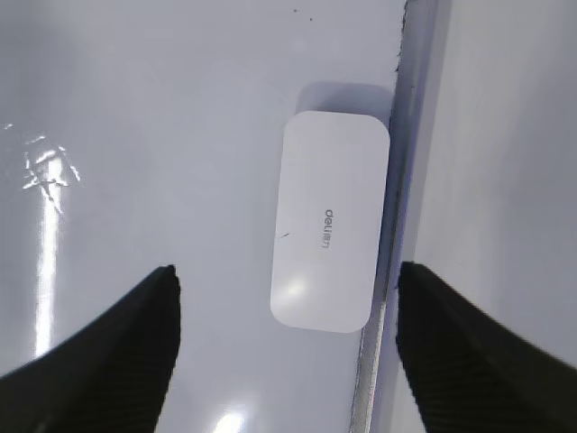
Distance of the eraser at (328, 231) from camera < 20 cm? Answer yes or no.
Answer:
No
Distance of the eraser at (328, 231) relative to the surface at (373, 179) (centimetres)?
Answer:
4.0
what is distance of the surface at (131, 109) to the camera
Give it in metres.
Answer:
0.286
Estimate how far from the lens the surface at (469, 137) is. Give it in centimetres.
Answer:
27.8
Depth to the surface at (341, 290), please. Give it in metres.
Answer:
0.266
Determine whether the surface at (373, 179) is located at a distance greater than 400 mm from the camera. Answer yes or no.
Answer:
No
